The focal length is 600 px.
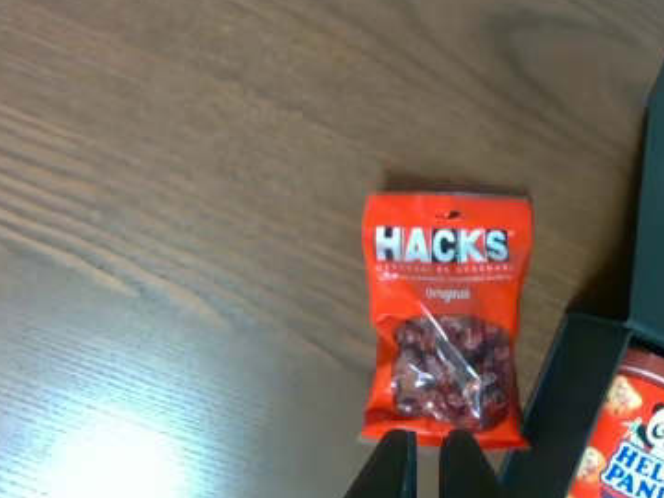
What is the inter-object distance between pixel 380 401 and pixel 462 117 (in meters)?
0.194

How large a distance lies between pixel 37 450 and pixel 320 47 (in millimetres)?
302

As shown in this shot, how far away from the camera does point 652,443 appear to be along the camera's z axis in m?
0.313

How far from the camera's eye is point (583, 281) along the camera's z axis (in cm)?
40.0

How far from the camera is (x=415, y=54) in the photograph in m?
0.398

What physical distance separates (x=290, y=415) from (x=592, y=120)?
0.947 feet

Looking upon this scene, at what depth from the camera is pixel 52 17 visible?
0.389 m

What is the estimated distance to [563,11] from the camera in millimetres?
402

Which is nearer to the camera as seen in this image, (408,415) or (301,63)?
(408,415)

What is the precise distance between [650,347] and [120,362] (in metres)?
0.319

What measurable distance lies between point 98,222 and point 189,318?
79mm

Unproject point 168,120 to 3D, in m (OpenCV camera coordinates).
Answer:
(-0.099, -0.080, 0.391)

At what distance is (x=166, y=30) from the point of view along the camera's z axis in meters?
0.392

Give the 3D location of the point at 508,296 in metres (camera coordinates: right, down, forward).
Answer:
(0.111, 0.030, 0.367)

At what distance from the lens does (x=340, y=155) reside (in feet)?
1.296

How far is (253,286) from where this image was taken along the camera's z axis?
1.287ft

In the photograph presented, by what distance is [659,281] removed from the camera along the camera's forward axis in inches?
13.15

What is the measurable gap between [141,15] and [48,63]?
6.1 centimetres

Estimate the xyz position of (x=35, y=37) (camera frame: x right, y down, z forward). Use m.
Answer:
(-0.175, -0.127, 0.389)

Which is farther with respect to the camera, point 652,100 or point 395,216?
point 652,100

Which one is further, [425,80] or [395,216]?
[425,80]
